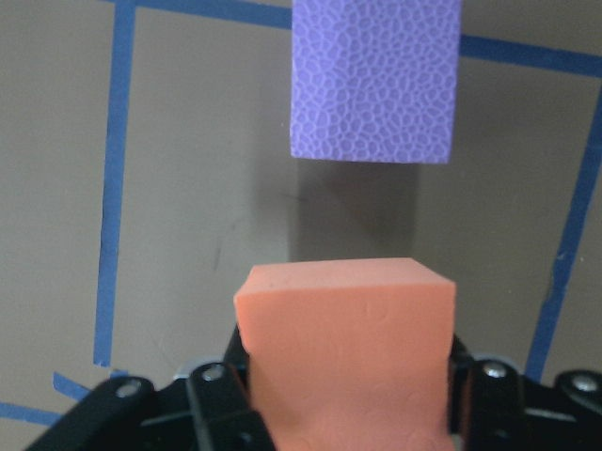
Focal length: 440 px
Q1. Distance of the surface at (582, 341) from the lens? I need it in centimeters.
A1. 24.1 cm.

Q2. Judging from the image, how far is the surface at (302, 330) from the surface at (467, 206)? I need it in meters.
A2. 0.142 m.

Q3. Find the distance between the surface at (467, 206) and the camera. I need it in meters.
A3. 0.229 m.

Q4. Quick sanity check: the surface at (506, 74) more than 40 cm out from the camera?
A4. No.

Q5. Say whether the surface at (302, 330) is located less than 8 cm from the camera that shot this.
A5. No.

